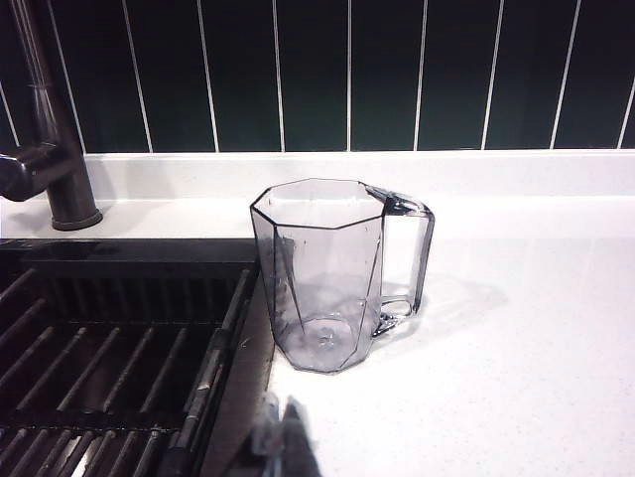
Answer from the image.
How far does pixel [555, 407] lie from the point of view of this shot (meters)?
Around 0.247 meters.
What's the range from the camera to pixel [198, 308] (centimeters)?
Around 41.4 centimeters.
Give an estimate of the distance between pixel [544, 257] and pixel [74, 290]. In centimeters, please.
Around 42.4 centimeters.
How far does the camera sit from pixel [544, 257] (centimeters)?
Around 40.6 centimeters.
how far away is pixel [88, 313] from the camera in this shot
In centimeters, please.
Around 42.1 centimeters.
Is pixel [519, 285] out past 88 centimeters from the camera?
No.
